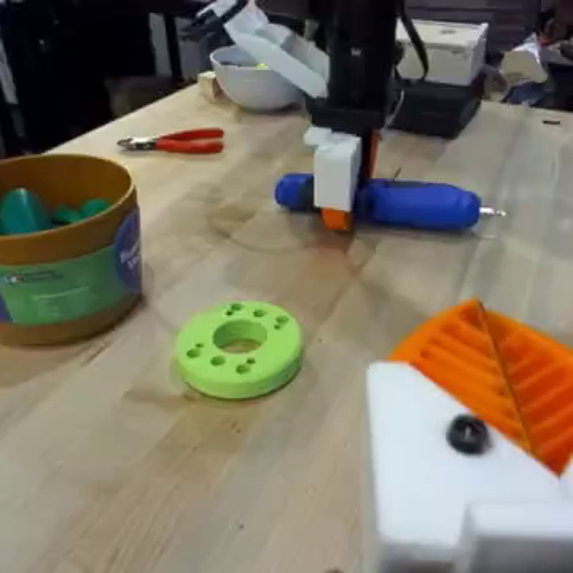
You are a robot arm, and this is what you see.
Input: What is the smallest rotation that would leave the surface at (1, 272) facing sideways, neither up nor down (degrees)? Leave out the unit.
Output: 5
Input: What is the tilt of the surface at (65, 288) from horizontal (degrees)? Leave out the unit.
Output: 85
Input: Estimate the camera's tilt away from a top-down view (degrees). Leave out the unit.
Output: 55
